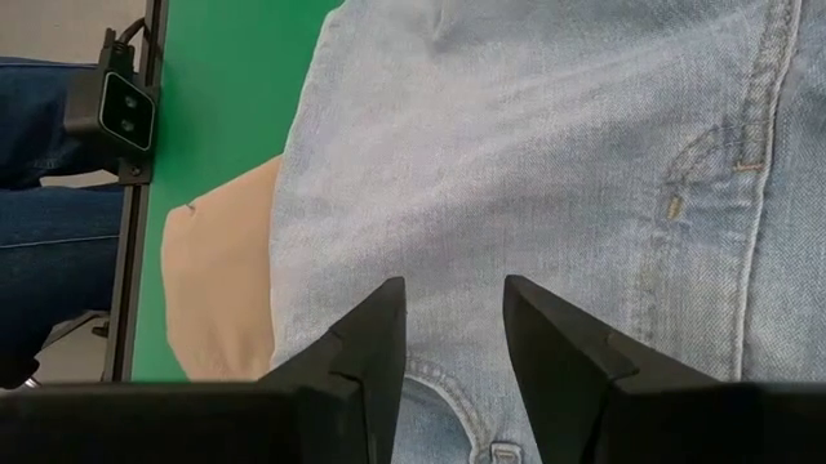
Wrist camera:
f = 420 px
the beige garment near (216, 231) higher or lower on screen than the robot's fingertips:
Higher.
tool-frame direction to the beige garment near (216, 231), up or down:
Down.
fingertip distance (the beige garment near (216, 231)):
0.22 metres.
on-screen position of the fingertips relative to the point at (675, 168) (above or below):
Below.
